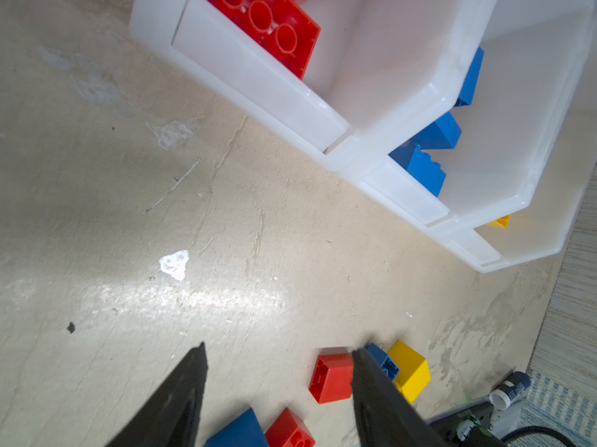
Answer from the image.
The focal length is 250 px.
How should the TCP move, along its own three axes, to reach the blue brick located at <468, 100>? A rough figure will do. Right 154 mm, then up 77 mm, then forward 157 mm.
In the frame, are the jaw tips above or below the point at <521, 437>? Above.
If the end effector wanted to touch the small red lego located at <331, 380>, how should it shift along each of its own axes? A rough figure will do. Right 47 mm, then down 124 mm, then forward 74 mm.
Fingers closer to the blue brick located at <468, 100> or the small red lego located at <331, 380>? The small red lego.
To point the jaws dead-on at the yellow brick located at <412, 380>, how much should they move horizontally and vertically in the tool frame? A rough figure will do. Right 133 mm, then down 154 mm.
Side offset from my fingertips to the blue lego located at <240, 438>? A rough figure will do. Left 25 mm.
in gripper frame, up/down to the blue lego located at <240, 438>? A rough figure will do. Down 126 mm.
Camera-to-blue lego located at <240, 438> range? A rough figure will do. 182 mm.
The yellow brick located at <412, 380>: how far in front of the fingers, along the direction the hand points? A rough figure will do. 92 mm.
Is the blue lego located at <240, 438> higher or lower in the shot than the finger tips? Lower.
